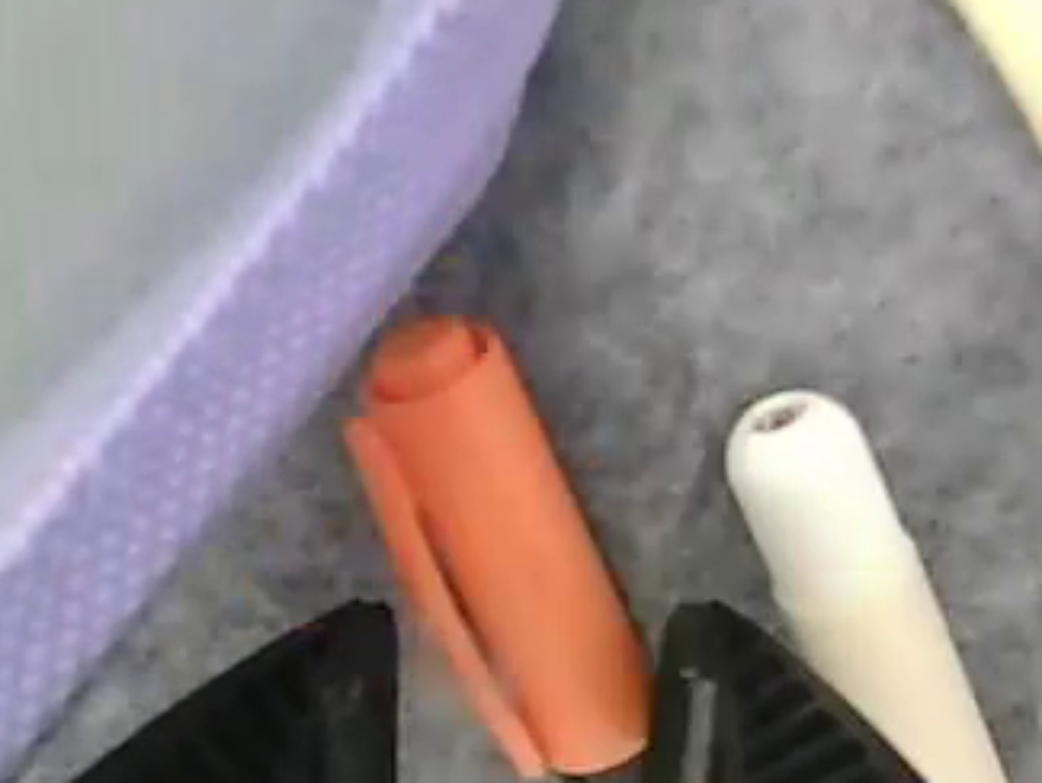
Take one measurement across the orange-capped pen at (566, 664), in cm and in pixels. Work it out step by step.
True size ≈ 1.6 cm
Edge pixels: (472, 708), (635, 633)
Size in pixels = √((635 − 472)² + (708 − 633)²) = 179 px
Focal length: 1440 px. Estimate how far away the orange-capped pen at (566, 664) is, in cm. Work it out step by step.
Depth = focal length × true size ÷ size in pixels = 1440 × 1.6 ÷ 179 = 12.9 cm
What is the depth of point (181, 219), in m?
0.11
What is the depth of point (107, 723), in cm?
13.8
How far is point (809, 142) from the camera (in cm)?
10.7
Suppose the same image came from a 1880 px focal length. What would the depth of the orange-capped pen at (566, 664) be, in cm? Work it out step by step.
Depth = focal length × true size ÷ size in pixels = 1880 × 1.6 ÷ 179 = 16.8 cm
